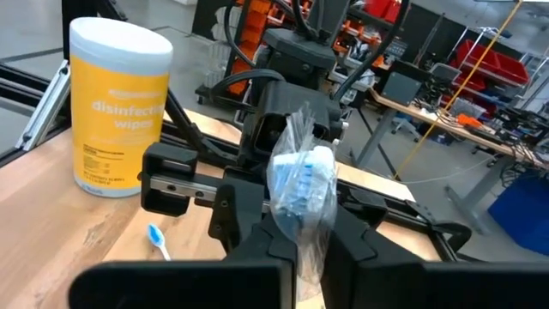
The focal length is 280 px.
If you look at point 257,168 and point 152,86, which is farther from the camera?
point 152,86

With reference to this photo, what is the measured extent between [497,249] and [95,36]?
9.844 ft

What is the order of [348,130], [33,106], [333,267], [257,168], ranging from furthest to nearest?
1. [348,130]
2. [33,106]
3. [257,168]
4. [333,267]

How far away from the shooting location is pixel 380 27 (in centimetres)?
185.7

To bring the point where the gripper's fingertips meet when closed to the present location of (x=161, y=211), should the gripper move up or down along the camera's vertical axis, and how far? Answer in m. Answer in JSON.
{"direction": "down", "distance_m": 0.024}

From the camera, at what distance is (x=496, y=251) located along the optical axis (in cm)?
226.3

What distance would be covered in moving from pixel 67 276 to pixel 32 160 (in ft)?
0.676

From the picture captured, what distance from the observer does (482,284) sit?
1.37 inches

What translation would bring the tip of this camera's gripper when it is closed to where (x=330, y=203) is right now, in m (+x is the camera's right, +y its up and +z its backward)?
(0.005, 0.005, 0.029)

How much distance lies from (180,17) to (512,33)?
5066mm

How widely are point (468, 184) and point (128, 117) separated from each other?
3.770 metres

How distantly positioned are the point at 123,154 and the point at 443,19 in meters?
4.925

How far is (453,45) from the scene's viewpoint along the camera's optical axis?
4131 mm

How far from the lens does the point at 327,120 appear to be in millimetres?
186

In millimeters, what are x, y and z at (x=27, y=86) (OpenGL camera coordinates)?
(-466, 131, -514)

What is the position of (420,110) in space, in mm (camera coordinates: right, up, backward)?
(1080, 342, -2056)

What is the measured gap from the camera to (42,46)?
247.7cm

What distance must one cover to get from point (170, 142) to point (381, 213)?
0.414m

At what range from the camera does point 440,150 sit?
13.310 feet

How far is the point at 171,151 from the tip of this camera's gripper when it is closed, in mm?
113

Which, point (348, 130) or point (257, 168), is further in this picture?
point (348, 130)

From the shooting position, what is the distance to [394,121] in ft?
13.408

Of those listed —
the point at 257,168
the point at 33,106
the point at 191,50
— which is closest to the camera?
the point at 257,168

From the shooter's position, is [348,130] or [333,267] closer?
[333,267]

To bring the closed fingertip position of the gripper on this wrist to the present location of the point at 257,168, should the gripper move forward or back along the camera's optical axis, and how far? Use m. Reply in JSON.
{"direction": "forward", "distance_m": 0.096}

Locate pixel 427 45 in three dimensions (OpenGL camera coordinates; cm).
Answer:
(226.4, 165.8, -410.2)

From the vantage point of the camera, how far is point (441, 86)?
91.43 inches
